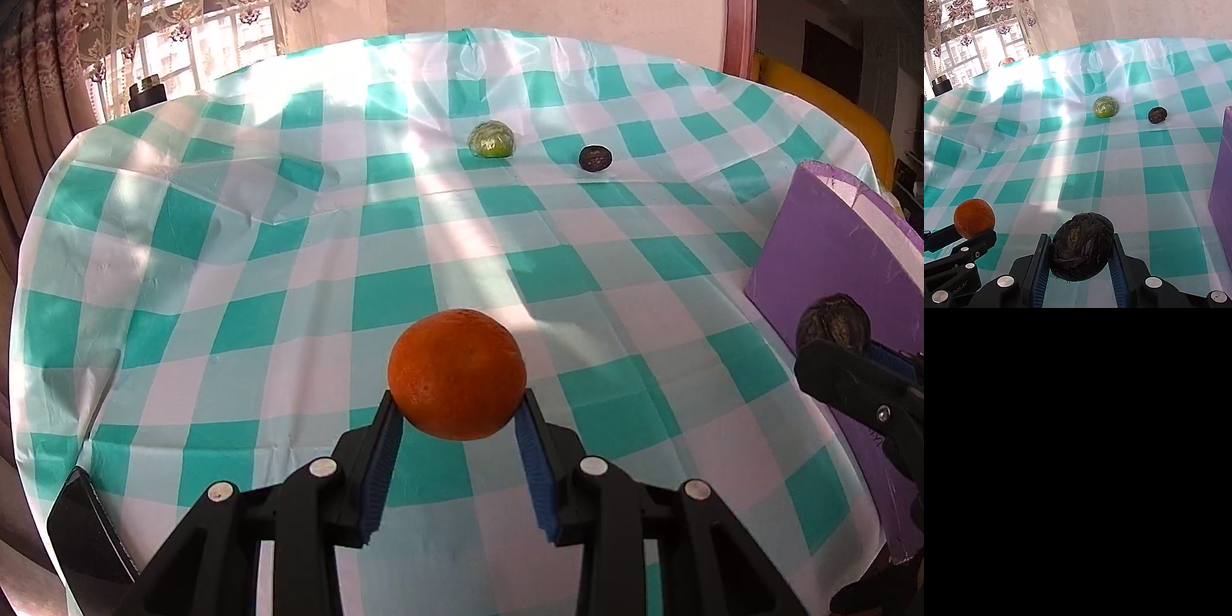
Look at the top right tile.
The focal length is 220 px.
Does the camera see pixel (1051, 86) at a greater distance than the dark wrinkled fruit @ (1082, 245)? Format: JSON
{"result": true}

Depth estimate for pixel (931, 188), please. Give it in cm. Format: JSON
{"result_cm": 39.9}

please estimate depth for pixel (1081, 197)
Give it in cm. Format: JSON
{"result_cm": 28.2}

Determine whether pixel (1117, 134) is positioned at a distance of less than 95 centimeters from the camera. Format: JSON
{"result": true}

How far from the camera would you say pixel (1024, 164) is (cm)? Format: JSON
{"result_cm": 39.6}

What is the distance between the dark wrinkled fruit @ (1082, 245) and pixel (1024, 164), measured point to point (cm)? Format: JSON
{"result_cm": 31.5}

